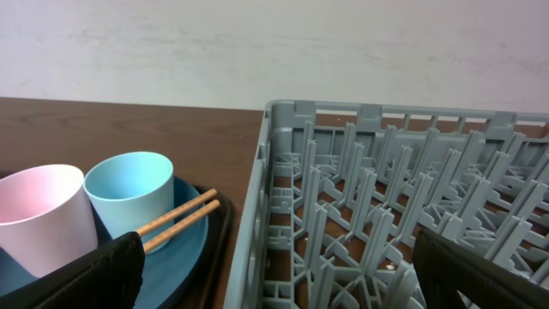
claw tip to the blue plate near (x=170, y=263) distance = 8.6 inches
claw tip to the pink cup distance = 8.7 inches
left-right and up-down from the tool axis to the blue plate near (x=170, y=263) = left: 4.0 inches; down: 5.6 inches
